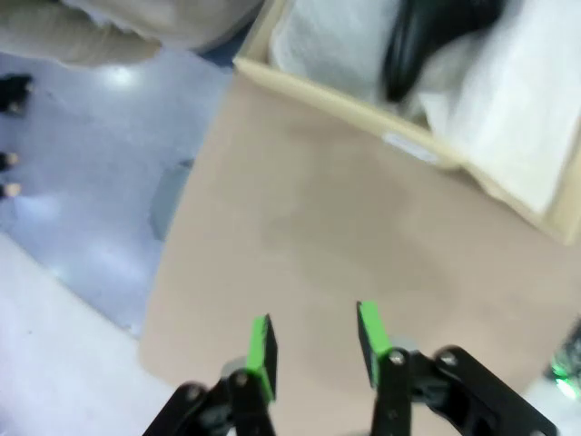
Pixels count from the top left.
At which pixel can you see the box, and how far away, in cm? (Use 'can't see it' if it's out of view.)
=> <363, 113>, 24.5cm
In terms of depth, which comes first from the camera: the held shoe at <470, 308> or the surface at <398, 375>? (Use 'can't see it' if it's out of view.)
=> can't see it
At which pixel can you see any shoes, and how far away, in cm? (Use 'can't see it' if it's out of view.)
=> <427, 35>, 25.4cm
